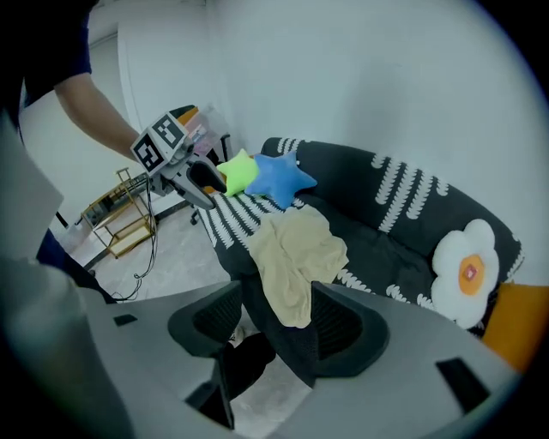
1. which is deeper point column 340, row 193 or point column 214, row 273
point column 214, row 273
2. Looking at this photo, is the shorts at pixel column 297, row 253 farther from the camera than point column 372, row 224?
no
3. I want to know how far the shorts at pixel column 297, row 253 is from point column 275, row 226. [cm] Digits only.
14.6
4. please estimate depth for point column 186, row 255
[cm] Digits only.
92.3
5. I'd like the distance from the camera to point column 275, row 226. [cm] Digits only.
51.3
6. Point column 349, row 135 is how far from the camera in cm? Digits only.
48.0
